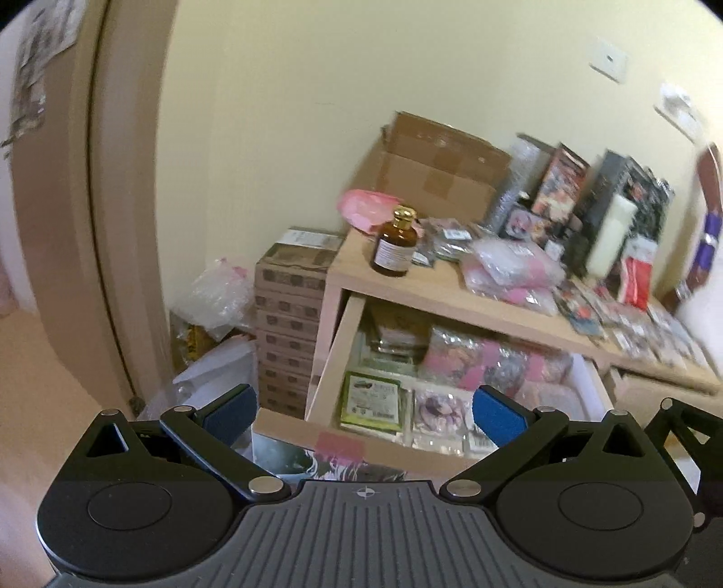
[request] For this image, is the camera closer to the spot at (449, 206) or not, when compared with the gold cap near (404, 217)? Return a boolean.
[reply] false
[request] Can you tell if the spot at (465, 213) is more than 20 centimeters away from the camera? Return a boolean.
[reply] true
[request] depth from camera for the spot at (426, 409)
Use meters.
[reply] Depth: 0.378 meters.
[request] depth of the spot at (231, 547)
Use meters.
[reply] I'd say 0.041 meters.
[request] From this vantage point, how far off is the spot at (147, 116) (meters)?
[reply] Close to 0.413 meters.
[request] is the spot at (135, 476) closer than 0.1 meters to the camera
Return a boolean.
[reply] true
